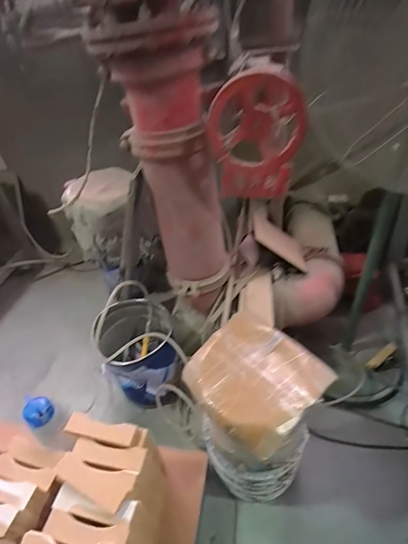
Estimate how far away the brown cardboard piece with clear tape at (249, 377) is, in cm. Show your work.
Edges: (206, 341), (299, 420)
Physical size ≈ 31.0 cm
Size in pixels = sqrt((299 - 206)^2 + (420 - 341)^2) = 122 px
Focal length ≈ 340 px
Distance = focal length * physical size / size in pixels = 340 * 31.0 / 122 = 86.4 cm
